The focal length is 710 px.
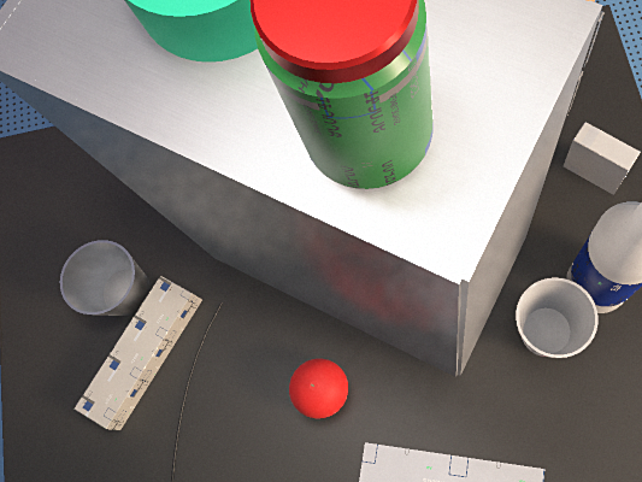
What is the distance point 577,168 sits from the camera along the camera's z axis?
33.90 inches

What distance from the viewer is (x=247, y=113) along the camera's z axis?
0.436 meters

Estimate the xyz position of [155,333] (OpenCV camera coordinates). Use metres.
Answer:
(-0.196, 0.111, 0.876)

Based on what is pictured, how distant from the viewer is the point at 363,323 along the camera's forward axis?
79.0 cm

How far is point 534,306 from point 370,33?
60.4cm

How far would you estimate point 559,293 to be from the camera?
78.3 cm

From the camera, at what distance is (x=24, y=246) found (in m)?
0.985

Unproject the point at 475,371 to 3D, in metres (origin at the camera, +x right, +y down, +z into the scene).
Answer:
(0.185, 0.157, 0.830)

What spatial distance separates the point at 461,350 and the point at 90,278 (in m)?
0.506

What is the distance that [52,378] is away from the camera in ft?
3.030

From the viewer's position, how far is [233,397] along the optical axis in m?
0.875

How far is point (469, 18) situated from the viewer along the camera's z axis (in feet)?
1.407

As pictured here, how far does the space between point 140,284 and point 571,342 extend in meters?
0.520

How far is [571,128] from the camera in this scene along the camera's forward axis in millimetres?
897

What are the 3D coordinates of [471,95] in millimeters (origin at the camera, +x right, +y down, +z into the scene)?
(90, -86, 413)
